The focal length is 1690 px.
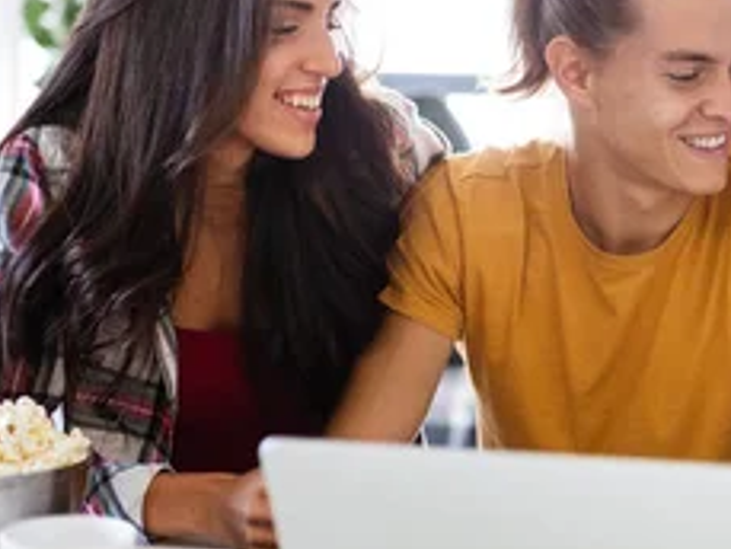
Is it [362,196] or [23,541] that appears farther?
[362,196]

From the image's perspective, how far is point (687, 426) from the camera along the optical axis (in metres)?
1.76

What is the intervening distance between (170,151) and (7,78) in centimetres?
364

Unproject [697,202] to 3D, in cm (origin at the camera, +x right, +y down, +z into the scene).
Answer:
(35, -8, 178)

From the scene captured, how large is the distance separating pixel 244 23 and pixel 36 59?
3815 mm

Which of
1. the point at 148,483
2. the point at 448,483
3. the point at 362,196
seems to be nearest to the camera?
the point at 448,483

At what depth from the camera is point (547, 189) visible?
1.80m

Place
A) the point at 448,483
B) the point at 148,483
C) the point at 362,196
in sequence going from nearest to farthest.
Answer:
the point at 448,483, the point at 148,483, the point at 362,196

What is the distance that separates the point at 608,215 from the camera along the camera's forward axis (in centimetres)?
180

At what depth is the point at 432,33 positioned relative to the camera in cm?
717

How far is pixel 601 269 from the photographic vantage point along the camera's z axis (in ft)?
5.80

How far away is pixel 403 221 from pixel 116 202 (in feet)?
0.98

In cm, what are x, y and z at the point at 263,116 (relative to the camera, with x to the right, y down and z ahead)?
(-11, -17, 179)

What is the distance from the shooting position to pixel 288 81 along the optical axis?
179cm

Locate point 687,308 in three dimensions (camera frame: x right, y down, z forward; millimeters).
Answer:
(335, 36, 1740)

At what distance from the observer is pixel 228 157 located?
74.3 inches

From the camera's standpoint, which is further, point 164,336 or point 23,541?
point 164,336

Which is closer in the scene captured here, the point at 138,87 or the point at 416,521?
the point at 416,521

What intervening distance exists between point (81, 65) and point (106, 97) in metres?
0.07

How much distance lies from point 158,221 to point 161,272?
6 cm

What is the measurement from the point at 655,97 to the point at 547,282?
0.23 meters

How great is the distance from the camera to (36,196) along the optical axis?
1780mm

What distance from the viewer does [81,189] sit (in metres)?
1.79
